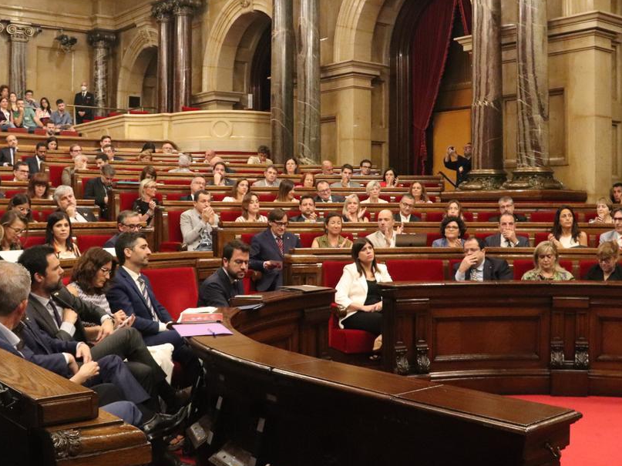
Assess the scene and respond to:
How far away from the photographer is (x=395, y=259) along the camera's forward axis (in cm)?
559

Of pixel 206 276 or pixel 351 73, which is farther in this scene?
pixel 351 73

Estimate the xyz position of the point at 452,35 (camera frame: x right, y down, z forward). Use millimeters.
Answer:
(2371, -3334, 13383)

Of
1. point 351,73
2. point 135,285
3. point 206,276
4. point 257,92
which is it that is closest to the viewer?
point 135,285

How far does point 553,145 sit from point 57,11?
13.5 m

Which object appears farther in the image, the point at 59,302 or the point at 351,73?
the point at 351,73

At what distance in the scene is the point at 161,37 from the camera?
17.1 metres

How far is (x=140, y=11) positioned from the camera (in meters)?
18.7

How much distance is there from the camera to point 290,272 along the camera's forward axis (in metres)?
5.32

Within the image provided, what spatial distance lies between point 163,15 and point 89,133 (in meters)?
3.03

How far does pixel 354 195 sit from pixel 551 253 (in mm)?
2733

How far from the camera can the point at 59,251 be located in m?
4.75

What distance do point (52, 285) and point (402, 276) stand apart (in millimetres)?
2794

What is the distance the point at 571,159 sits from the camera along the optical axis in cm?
1010

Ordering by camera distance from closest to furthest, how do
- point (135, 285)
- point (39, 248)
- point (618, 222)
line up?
point (39, 248), point (135, 285), point (618, 222)

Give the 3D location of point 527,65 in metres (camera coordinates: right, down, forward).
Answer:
(2.65, -2.06, 9.79)

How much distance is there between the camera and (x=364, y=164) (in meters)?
11.5

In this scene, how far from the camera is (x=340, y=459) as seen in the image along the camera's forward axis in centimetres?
199

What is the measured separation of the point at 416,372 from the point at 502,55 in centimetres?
699

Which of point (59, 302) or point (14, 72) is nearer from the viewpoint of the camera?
point (59, 302)

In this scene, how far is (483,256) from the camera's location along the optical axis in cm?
548

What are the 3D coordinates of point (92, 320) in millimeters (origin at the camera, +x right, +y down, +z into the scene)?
(-1054, 419, 3781)

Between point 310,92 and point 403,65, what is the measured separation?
1.91 metres
